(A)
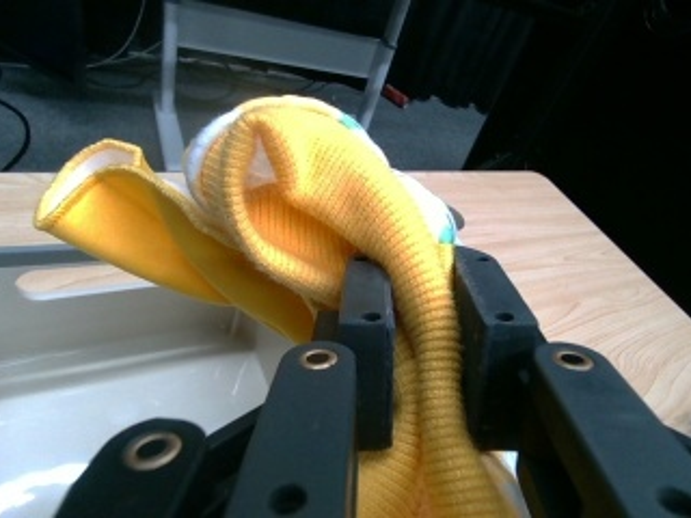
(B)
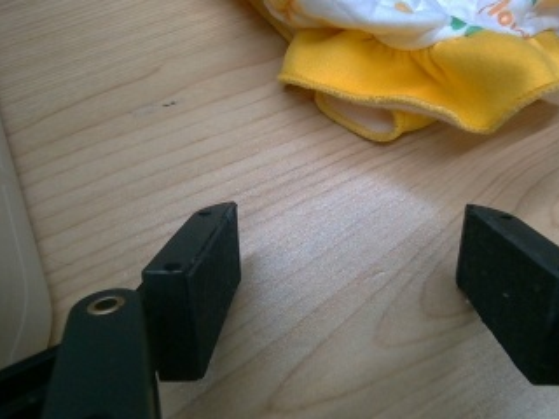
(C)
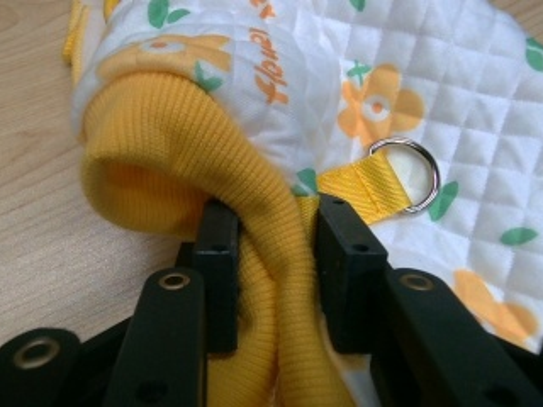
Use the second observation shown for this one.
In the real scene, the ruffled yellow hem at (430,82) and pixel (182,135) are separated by 0.09m, point to point.
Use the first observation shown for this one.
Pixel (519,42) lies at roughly 2.34m from the camera.
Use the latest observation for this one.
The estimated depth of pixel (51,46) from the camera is 0.13m.
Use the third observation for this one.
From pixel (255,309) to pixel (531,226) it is 0.08m.
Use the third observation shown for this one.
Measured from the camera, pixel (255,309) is 0.08m away.
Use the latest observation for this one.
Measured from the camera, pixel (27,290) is 0.10m away.
